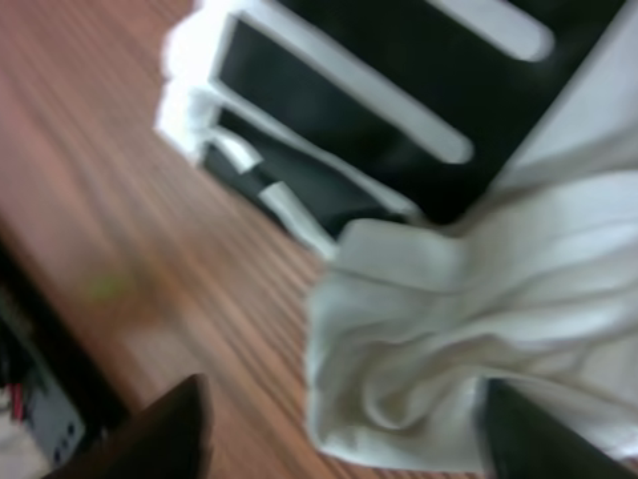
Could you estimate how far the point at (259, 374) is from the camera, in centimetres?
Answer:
22.5
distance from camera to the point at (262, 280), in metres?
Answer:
0.212
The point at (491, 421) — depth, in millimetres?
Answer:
84
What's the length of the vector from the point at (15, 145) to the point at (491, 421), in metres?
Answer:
0.334
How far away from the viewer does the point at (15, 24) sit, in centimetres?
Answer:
27.4
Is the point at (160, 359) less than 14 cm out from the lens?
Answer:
no
